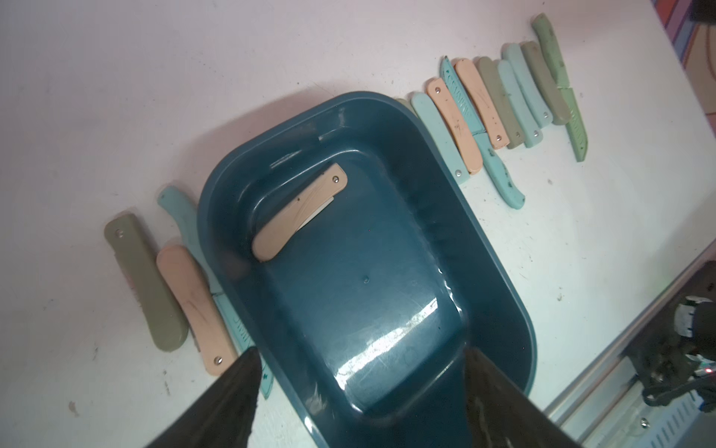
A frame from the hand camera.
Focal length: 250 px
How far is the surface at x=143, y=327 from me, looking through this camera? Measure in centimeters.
18.4 cm or so.
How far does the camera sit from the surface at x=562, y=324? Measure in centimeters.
Close to 26.8 cm.
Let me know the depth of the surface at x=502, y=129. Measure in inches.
Close to 10.5 in.
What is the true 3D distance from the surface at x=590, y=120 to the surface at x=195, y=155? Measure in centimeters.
~43.6 cm
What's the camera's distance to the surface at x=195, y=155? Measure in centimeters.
20.4 cm, roughly.
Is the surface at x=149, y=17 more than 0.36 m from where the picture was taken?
no
